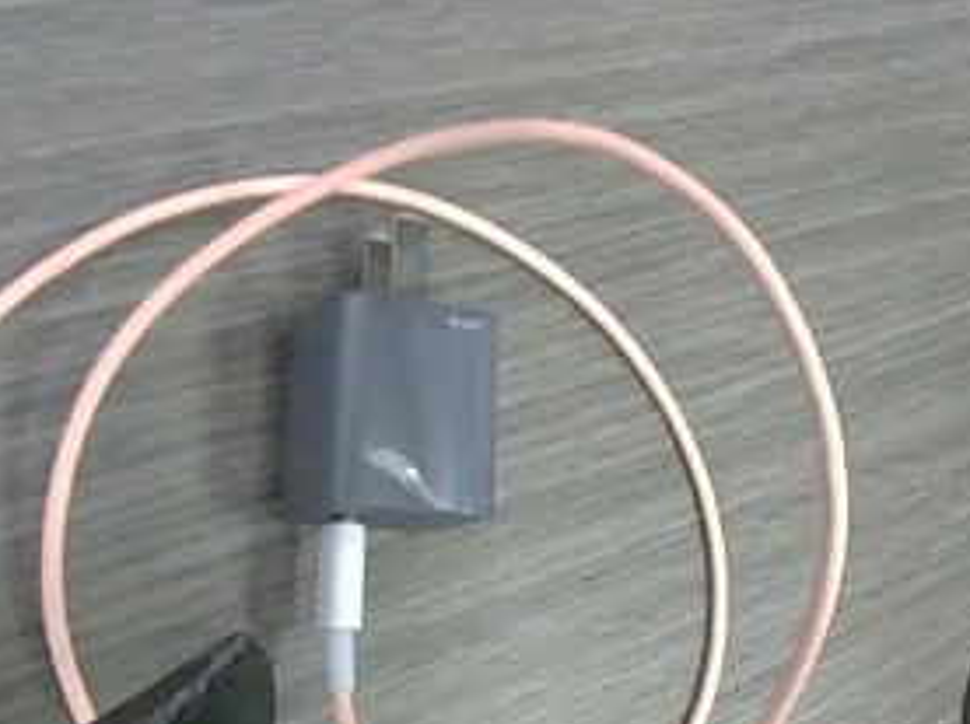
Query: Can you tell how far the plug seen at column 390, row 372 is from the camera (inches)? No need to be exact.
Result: 8 in
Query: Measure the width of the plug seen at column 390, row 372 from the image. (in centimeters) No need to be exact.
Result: 3 cm
